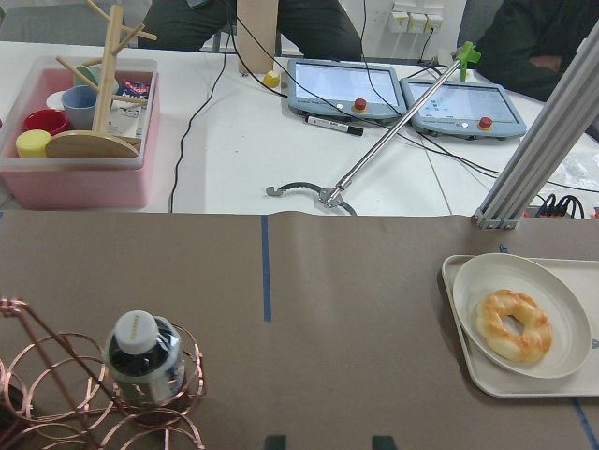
> Pick the nearer of the surface at 294,177 and the surface at 122,198.
The surface at 122,198.
> Not the pixel distance, the real one: how far is the surface at 523,238 from the surface at 465,77?
Around 67.7 cm.
> Along the viewing direction, how far away is the surface at 523,238?
Around 74.4 cm.
> Between the surface at 2,230 and the surface at 343,21, which is further from where the shot was taken?
The surface at 343,21.
